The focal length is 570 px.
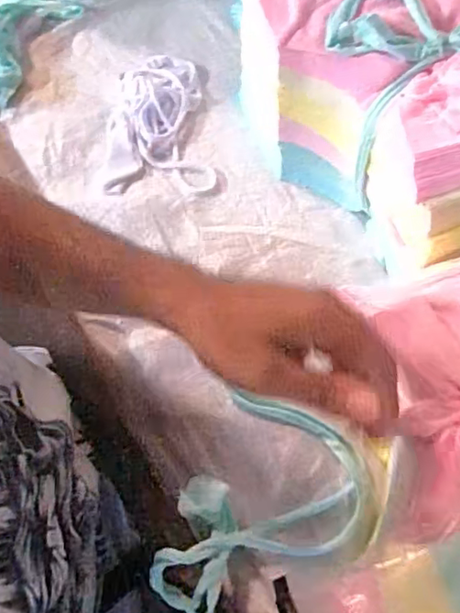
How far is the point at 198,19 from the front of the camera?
689 millimetres

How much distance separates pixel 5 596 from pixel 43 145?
45.7 cm

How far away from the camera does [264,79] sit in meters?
0.664

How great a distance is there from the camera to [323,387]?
32.5cm

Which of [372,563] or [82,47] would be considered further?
[82,47]

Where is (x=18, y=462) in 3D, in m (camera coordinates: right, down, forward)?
(-0.133, 0.094, 0.374)

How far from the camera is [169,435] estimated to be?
55.3 cm

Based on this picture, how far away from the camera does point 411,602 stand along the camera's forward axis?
0.340m

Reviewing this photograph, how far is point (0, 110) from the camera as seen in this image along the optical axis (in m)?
0.637

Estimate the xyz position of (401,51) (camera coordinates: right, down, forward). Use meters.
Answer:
(0.154, -0.228, 0.481)

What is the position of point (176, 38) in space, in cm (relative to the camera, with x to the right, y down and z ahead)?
(-6.9, -34.8, 68.1)

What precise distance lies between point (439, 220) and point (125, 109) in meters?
0.371

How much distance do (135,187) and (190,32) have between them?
0.244 metres

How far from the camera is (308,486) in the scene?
528 millimetres

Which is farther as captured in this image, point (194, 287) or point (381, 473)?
point (381, 473)

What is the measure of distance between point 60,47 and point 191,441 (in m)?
0.508

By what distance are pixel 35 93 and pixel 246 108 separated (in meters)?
0.266

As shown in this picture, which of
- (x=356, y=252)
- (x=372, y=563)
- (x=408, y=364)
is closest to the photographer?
(x=372, y=563)

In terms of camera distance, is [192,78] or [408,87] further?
[192,78]

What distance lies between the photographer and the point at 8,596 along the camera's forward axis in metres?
0.329

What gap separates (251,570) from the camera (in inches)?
20.18

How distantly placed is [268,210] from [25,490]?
1.177 feet

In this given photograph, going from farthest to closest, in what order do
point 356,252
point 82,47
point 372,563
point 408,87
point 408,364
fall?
point 82,47, point 356,252, point 408,87, point 408,364, point 372,563
